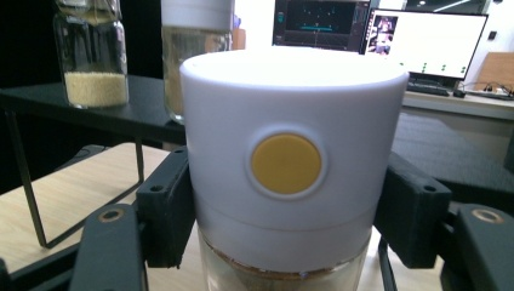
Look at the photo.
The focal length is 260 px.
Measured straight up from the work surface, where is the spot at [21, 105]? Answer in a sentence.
It's 21.1 cm up.
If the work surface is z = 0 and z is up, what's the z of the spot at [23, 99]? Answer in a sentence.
It's 21.8 cm up.
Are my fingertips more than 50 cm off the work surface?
No
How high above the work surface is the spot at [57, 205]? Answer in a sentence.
Its height is 0.0 cm.
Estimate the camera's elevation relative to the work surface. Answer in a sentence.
The camera is at 30.0 cm.
